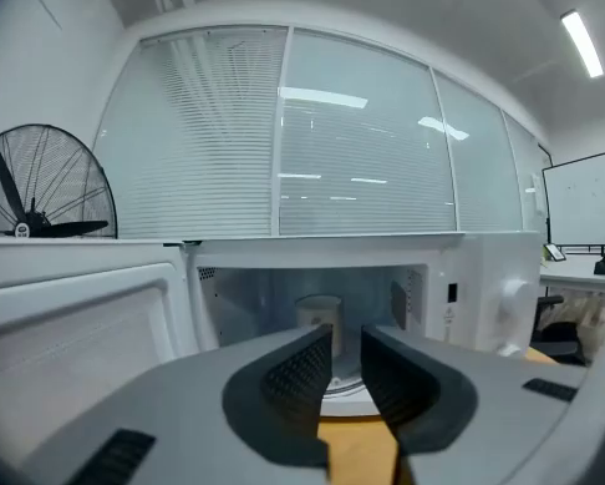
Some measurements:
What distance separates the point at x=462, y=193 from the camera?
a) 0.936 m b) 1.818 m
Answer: a
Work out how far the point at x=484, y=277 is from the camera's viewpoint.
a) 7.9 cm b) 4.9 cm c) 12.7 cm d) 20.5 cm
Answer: c
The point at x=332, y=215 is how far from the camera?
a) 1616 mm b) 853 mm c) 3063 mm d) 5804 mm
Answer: b
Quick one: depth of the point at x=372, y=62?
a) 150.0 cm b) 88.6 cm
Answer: b
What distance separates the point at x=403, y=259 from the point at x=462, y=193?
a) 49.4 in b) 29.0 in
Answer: a
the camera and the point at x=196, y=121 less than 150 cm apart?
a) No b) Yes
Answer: b
